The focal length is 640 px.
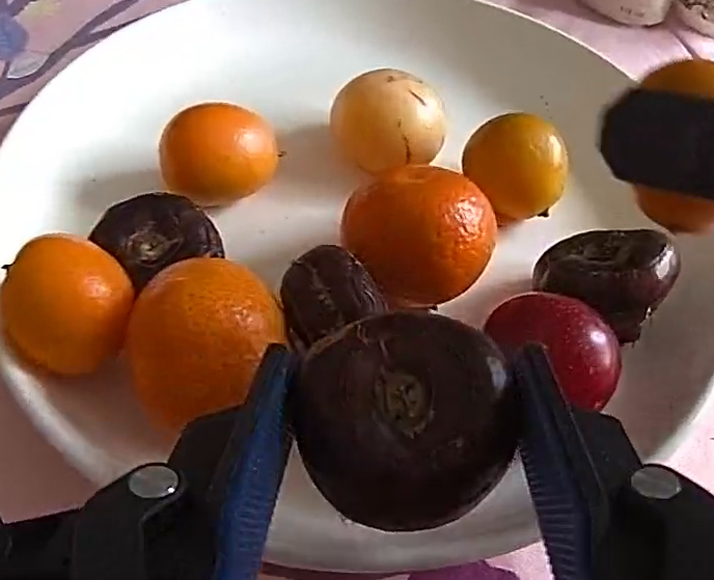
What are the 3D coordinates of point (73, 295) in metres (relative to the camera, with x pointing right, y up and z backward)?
(-0.068, -0.003, -0.144)

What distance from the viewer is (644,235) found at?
0.18m

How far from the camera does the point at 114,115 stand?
23.0 cm

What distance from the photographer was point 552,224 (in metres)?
0.23

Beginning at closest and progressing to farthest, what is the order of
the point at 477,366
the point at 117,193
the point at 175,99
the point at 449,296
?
the point at 477,366 → the point at 449,296 → the point at 117,193 → the point at 175,99

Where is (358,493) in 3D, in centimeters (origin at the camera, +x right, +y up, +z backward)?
(0.0, -3.3, -9.9)

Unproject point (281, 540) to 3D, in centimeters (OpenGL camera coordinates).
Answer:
(-1.6, -5.3, -12.7)

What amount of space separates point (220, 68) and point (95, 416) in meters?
0.17

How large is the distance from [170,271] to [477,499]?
0.09 m

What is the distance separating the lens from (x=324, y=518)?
0.14m

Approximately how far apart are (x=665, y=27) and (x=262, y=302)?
33.4 cm

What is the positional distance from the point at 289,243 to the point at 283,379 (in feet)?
0.35

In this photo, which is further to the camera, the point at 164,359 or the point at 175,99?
the point at 175,99

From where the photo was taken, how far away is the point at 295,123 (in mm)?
249

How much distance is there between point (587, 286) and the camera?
0.562 feet

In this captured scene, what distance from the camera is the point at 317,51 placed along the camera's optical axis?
27.1cm

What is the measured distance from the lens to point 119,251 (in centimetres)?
17.8

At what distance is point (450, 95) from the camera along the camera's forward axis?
0.27m

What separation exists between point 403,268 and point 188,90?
0.445 ft

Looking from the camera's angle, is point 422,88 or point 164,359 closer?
point 164,359

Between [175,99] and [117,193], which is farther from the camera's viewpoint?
[175,99]

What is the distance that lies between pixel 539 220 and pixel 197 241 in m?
0.12

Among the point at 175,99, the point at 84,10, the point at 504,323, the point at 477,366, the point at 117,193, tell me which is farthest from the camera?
the point at 84,10
